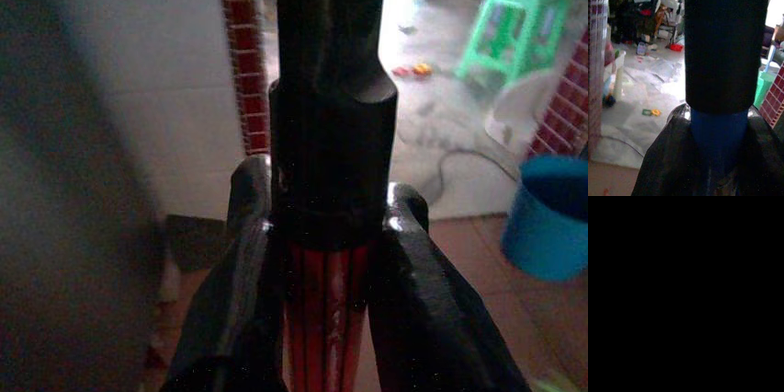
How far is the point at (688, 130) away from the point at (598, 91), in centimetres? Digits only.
98.8
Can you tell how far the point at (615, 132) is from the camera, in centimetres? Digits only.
124.7
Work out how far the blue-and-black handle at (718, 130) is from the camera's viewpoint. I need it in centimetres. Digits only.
6.2
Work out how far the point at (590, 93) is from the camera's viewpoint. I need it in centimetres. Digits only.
85.1
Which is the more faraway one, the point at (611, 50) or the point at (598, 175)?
point at (611, 50)
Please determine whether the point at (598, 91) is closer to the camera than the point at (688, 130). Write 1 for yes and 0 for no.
0
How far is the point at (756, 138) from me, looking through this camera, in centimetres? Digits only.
6.5
